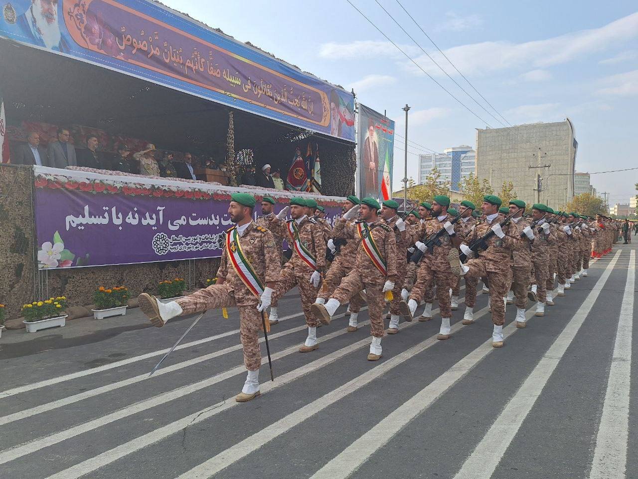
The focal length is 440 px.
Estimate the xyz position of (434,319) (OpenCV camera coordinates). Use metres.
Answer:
(2.19, 1.51, 8.35)

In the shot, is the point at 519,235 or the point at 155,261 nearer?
the point at 519,235

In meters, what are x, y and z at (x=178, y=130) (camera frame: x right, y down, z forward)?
(-5.11, -3.97, 16.05)

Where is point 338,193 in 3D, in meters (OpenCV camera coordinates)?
(0.82, -1.95, 18.81)

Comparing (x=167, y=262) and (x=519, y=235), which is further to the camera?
(x=167, y=262)

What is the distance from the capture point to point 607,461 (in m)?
3.11

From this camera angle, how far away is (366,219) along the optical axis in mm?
6039

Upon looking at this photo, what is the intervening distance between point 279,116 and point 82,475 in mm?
12831

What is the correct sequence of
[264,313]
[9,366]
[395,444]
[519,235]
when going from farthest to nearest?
[519,235]
[9,366]
[264,313]
[395,444]

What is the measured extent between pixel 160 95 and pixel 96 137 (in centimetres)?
322

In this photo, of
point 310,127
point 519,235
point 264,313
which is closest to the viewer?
point 264,313

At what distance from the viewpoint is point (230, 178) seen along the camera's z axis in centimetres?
1399

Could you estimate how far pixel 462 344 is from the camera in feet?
21.3

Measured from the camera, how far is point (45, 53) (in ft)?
31.4

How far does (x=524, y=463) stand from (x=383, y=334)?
2.72 meters

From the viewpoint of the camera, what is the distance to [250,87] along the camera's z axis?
1332cm

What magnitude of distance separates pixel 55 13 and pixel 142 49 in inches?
77.8

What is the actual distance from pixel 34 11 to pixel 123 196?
3704 millimetres

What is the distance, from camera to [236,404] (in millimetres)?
4273

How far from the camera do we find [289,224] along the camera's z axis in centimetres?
754

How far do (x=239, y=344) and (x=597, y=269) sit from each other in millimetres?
16599

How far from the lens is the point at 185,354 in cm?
600
